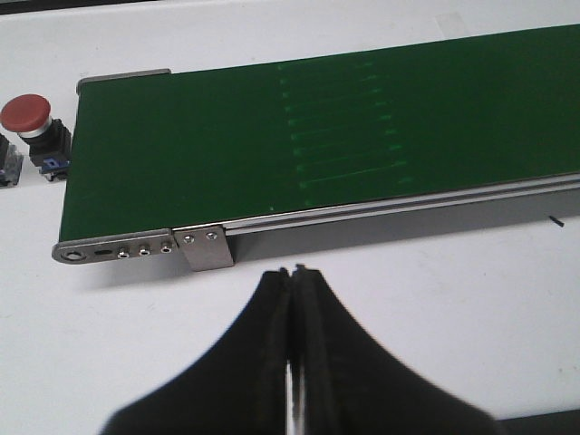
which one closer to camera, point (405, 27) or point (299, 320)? point (299, 320)
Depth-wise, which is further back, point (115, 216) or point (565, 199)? point (565, 199)
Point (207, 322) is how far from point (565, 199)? roughly 0.322 m
